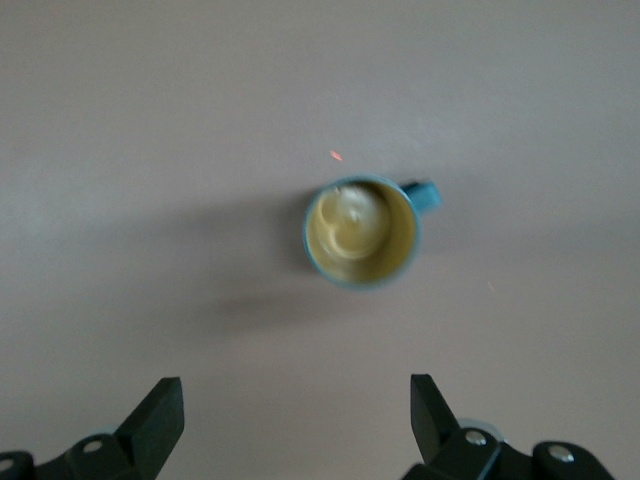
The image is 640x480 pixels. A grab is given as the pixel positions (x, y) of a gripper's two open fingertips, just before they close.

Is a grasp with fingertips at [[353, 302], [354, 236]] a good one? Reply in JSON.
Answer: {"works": true}

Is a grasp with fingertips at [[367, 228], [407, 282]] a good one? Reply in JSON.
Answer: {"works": true}

